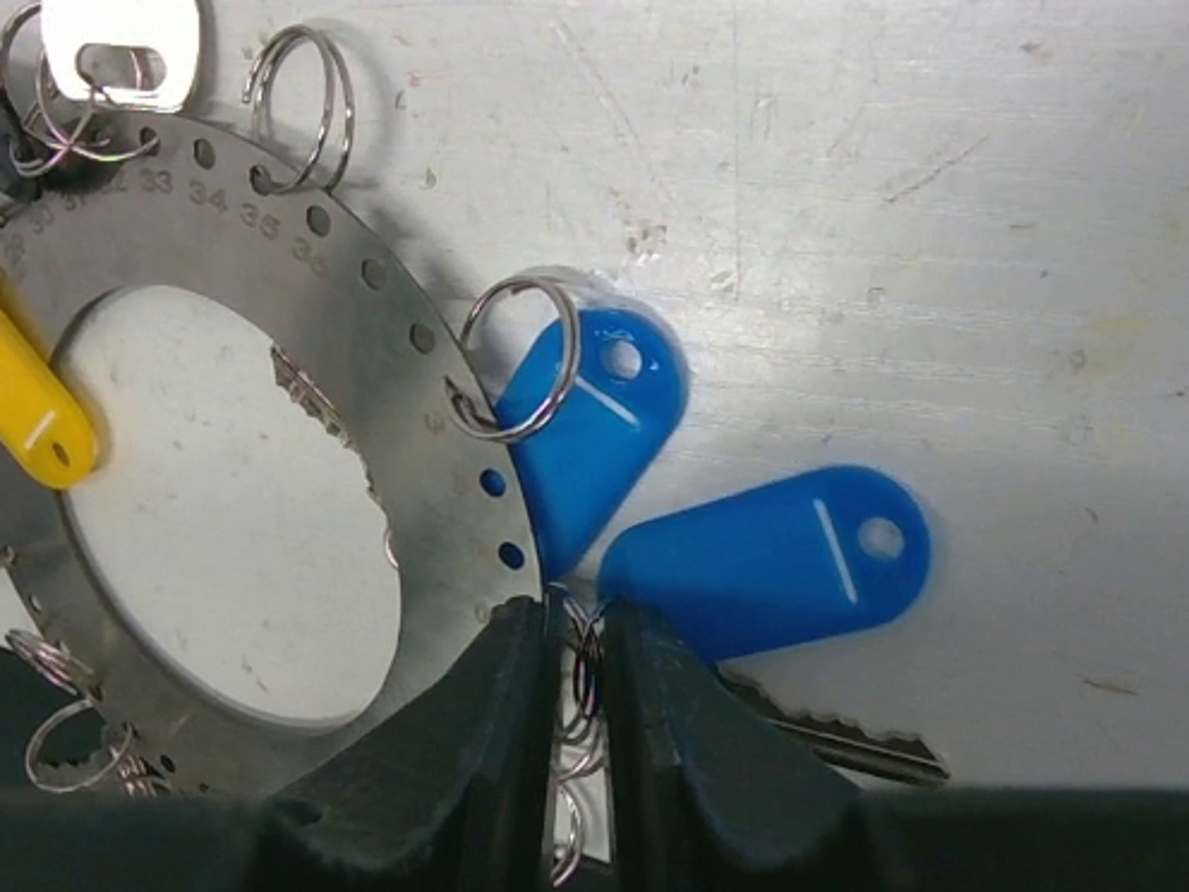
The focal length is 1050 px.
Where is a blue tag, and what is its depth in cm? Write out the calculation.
Location: (789, 562)
Edges: (747, 492), (785, 645)
Size in the image = sqrt((785 - 747)^2 + (645 - 492)^2) = 158 px
Real size: about 2.2 cm
Distance = focal length * real size / size in the image = 1050 * 2.2 / 158 = 14.6 cm
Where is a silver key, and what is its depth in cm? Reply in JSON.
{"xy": [118, 3], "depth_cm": 15.0}
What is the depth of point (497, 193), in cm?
14.2
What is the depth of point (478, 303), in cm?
14.7
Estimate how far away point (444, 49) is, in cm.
13.7
